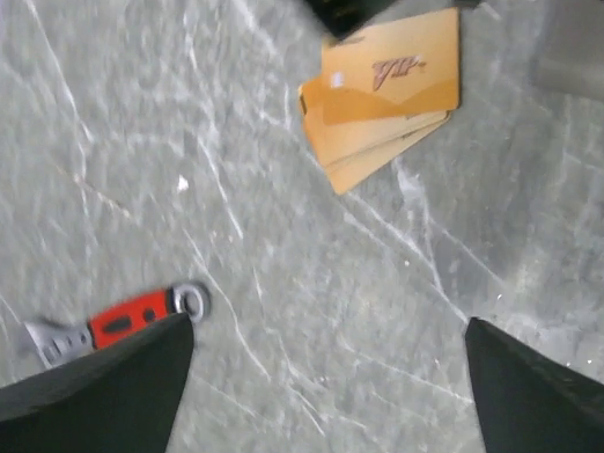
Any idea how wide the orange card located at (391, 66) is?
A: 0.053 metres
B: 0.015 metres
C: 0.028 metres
A
